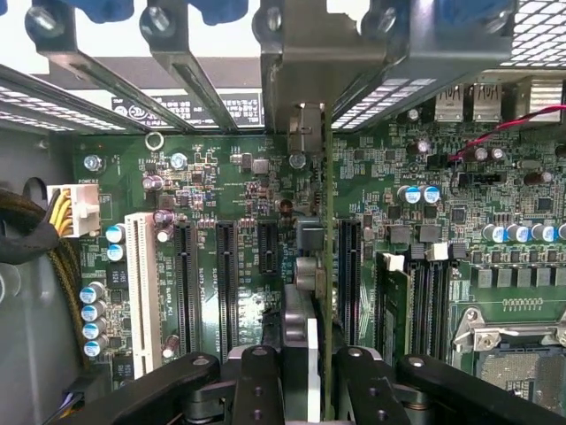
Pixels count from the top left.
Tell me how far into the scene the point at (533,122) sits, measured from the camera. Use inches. 6.0 inches.
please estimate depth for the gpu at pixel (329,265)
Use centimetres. 12.0 centimetres.
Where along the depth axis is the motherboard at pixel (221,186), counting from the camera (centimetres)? 17.3 centimetres.
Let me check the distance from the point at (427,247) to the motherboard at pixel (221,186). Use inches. 4.3 inches.
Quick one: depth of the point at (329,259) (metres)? 0.120 metres.
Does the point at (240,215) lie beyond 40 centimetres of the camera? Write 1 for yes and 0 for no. 0
